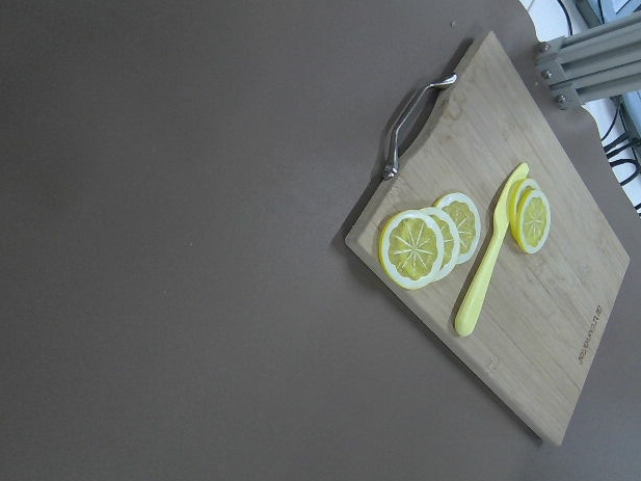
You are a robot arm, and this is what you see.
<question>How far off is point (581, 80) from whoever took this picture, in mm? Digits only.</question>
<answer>468</answer>
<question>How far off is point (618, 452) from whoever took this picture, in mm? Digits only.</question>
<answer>581</answer>
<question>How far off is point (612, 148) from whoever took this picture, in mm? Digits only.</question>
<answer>715</answer>
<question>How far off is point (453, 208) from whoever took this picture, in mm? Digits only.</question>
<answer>388</answer>
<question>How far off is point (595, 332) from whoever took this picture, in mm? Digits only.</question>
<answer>517</answer>
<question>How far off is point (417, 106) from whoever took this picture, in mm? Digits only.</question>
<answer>393</answer>
